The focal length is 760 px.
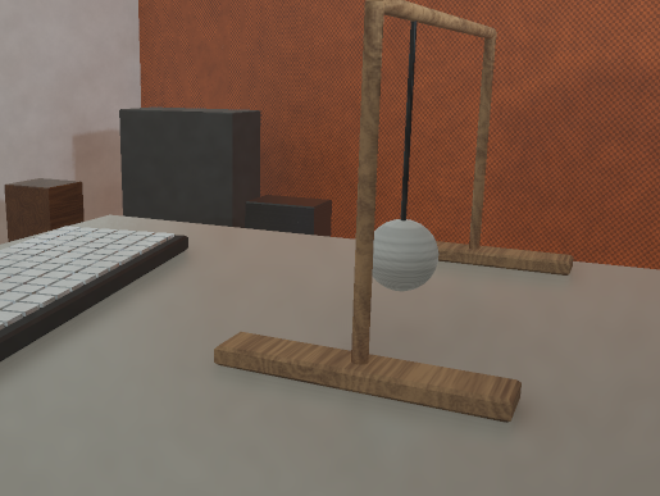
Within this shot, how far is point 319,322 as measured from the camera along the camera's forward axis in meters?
0.501

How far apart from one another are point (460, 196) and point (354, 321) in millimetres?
2336

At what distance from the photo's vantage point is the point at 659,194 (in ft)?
7.388

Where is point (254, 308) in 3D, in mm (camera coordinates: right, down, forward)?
(-53, 42, 526)

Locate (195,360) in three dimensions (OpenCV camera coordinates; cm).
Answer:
(-7.7, 6.4, 42.6)

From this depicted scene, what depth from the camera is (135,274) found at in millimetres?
579

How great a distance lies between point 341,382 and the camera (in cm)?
39.2

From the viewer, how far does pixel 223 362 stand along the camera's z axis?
1.366 feet

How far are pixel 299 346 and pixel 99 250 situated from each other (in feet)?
0.850

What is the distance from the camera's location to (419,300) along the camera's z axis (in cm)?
55.8

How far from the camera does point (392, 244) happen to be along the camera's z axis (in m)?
0.439

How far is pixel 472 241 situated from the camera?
2.210ft

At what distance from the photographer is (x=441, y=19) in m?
0.466

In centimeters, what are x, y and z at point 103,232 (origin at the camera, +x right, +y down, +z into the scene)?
(-20.7, -1.4, 67.6)
